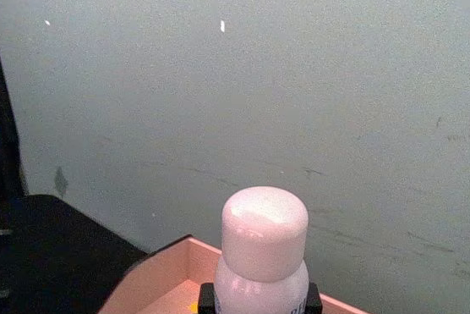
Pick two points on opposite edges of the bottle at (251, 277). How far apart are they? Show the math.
Actual span ≈ 3.8 cm
Opposite edges: (215, 277), (308, 277)
Apparent span = 308 − 215 = 93 px
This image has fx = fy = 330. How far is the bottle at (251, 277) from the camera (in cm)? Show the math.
Depth = focal length × actual span ÷ apparent span = 330 × 3.8 ÷ 93 = 13.5 cm
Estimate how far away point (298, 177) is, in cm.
36.4
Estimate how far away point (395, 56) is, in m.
0.27
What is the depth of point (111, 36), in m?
0.51
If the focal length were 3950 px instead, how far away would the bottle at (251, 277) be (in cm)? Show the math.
Depth = focal length × actual span ÷ apparent span = 3950 × 3.8 ÷ 93 = 161.4 cm
